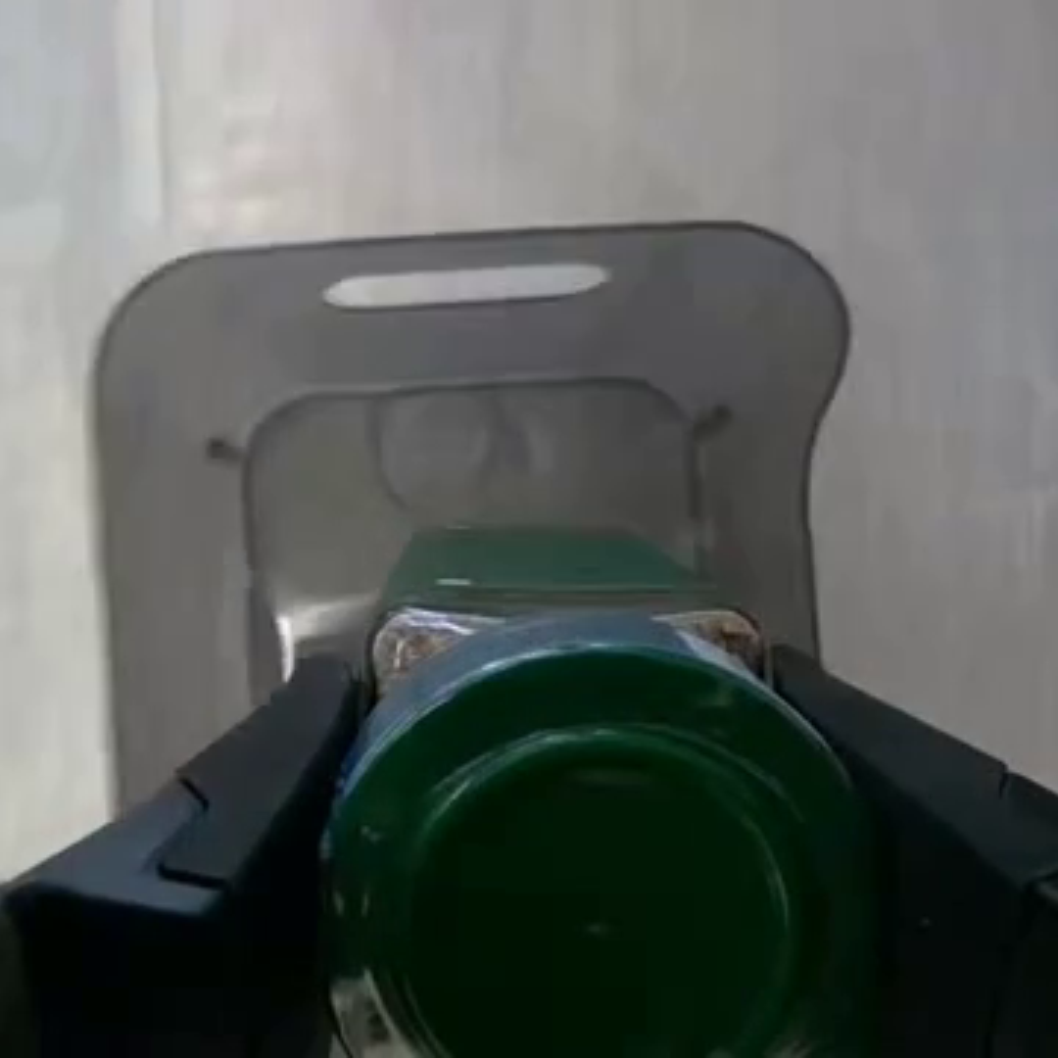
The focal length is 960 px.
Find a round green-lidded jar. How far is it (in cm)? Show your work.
Pixel: (598, 841)
Edge pixels: (327, 836), (868, 836)
Apparent span = 868 - 327 = 541 px
True span ≈ 4.0 cm
Distance from the camera = focal length * true span / apparent span = 960 * 4.0 / 541 = 7.1 cm
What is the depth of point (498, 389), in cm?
24.8
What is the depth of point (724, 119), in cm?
25.6
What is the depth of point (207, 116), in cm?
25.1
